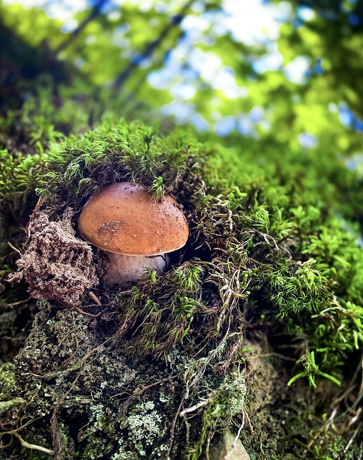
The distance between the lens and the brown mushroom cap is 315 mm.
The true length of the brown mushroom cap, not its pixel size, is 77 mm.
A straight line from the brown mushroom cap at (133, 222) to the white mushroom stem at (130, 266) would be 35 mm long.
